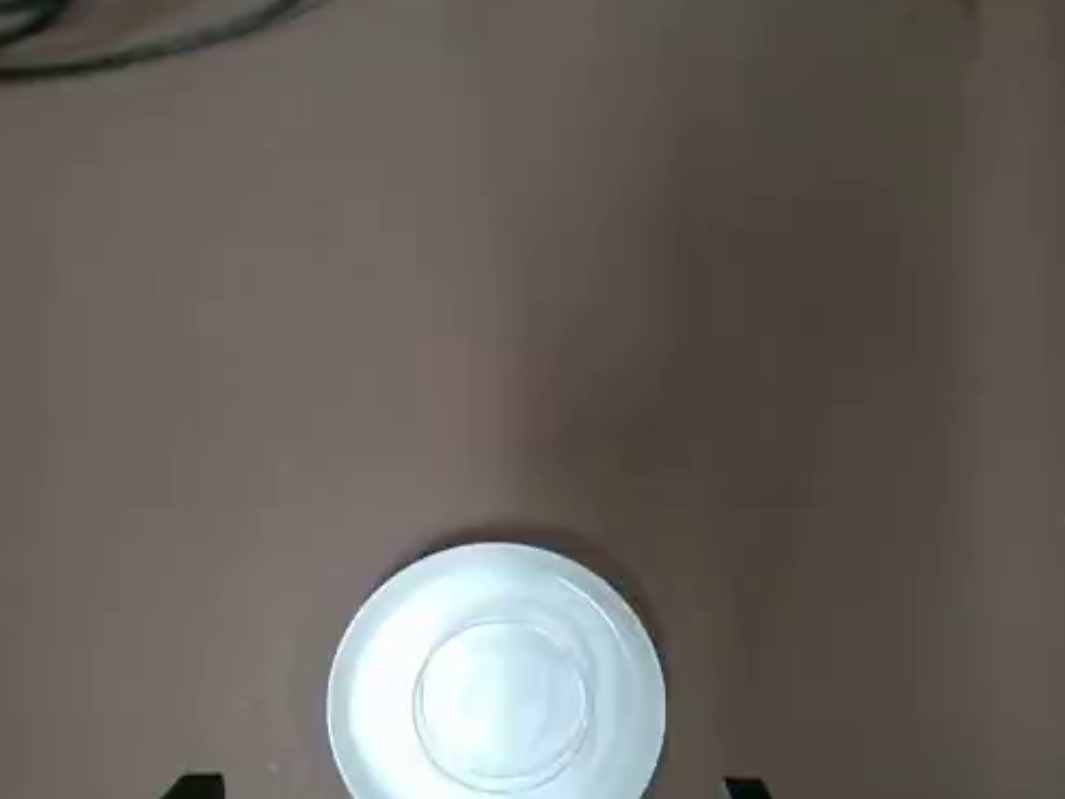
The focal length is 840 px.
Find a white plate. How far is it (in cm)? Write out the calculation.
Position in the image: (497, 696)
Edge pixels: (329, 709), (664, 709)
Size in the image = 664 - 329 = 335 px
Physical size ≈ 18.5 cm
Distance from the camera = focal length · physical size / size in the image = 840 · 18.5 / 335 = 46.4 cm
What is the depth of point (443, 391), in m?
0.467
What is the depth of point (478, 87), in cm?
45.6
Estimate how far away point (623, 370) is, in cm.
46.6
